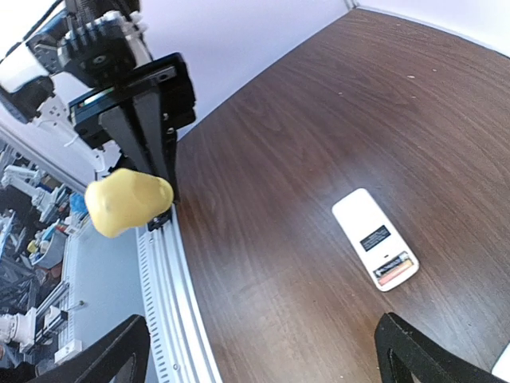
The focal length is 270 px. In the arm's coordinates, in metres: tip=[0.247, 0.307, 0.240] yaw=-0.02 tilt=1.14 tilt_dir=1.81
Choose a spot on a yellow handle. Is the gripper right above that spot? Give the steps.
Yellow handle: pixel (126, 191)
Spot straight below the gripper: (364, 348)
Offset right in the picture ≈ -0.005 m
Offset up in the picture ≈ 0.028 m
Picture right, in the arm's axes = (cos(yaw), sin(yaw)) = (cos(-0.02), sin(-0.02)) = (1.000, -0.020)
Picture up, in the arm's axes = (-sin(yaw), cos(yaw)) = (0.020, 1.000)
Move = offset right × picture right + offset up × picture up = -0.005 × (1.000, -0.020) + 0.028 × (0.020, 1.000) = (-0.004, 0.028) m
New position = tip + move = (0.247, 0.307) + (-0.004, 0.028) = (0.243, 0.335) m
Distance to move = √((-0.004)² + 0.028²) = 0.028 m
Lined up (within 0.02 m)? 0.028 ≥ 0.02, so no
